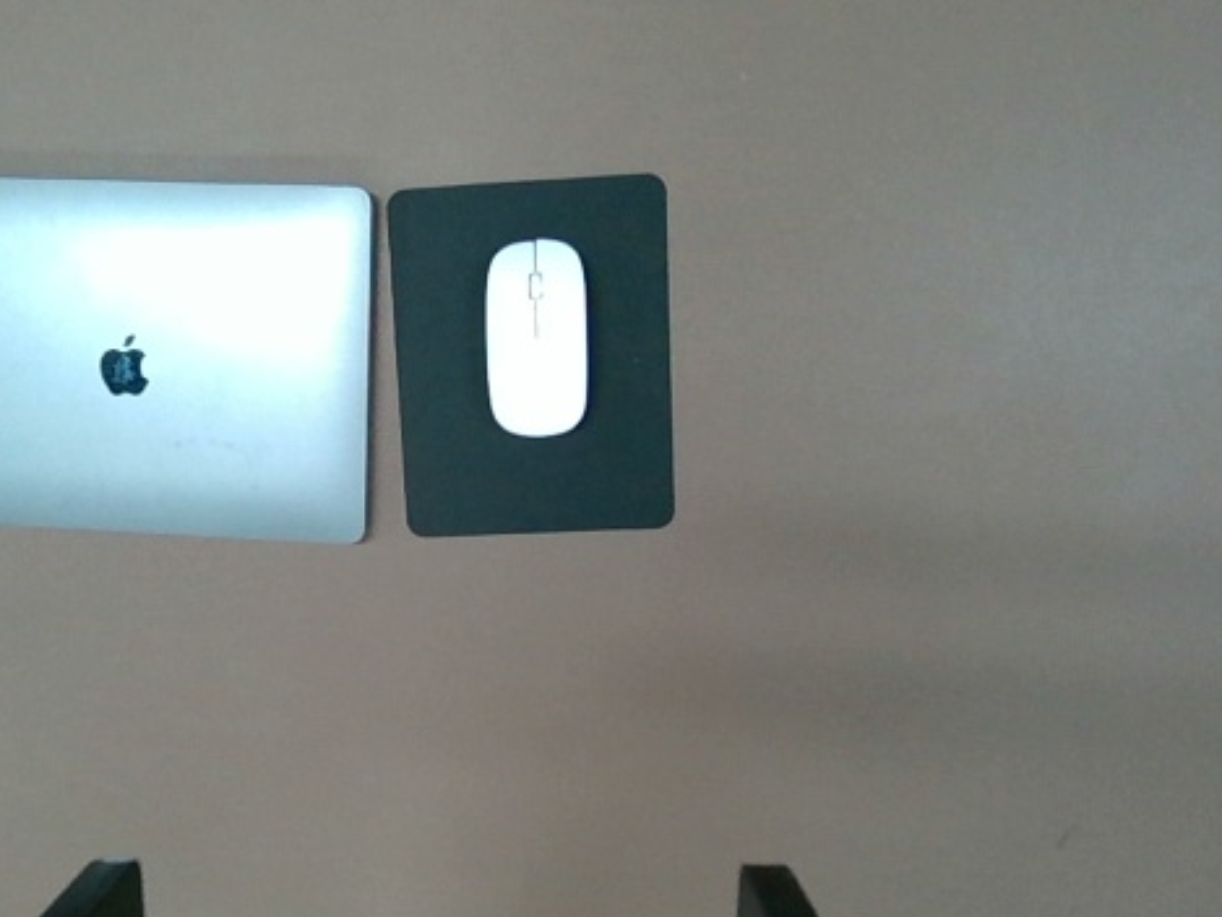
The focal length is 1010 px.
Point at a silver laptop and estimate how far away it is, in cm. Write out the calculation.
Pixel: (126, 355)
Edge pixels: (118, 530), (128, 183)
Size in the image = √((128 - 118)² + (530 - 183)²) = 347 px
Actual size ≈ 21.1 cm
Distance from the camera = focal length · actual size / size in the image = 1010 · 21.1 / 347 = 61.4 cm
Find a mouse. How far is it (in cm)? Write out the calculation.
Pixel: (538, 287)
Edge pixels: (536, 240), (536, 436)
Size in the image = 436 - 240 = 196 px
Actual size ≈ 11.3 cm
Distance from the camera = focal length · actual size / size in the image = 1010 · 11.3 / 196 = 58.2 cm
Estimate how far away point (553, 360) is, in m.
0.59
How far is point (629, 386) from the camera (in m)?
0.61
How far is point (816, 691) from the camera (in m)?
0.63
